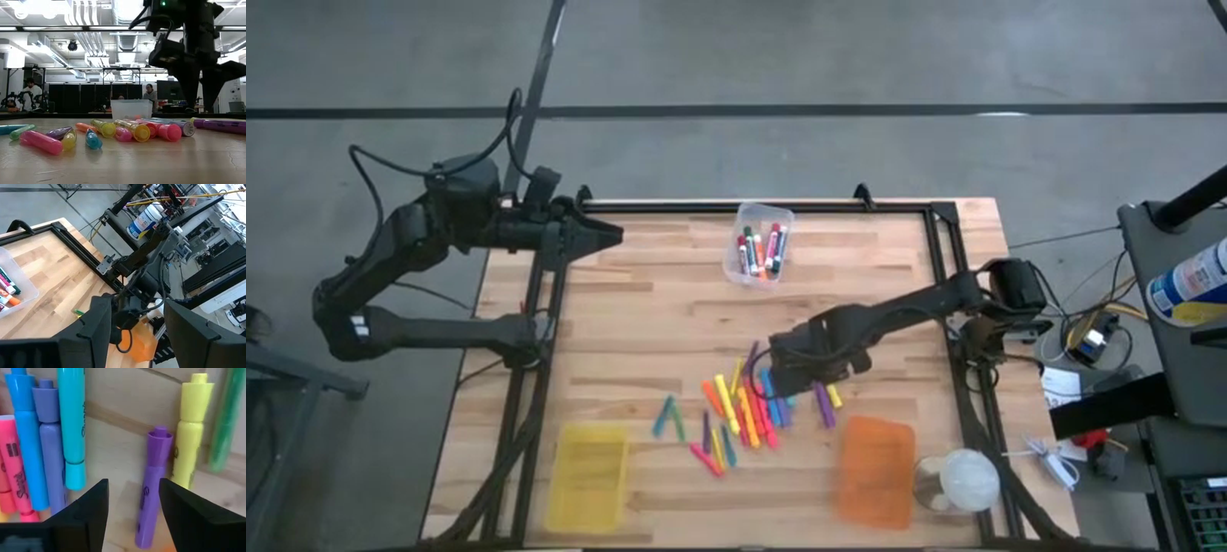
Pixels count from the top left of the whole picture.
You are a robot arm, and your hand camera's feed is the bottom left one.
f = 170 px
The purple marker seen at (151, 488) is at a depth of 0.137 m.
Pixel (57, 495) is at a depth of 0.146 m.
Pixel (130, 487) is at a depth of 0.152 m.
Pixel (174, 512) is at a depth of 0.088 m.
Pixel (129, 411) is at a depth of 0.123 m.
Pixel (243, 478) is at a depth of 0.135 m.
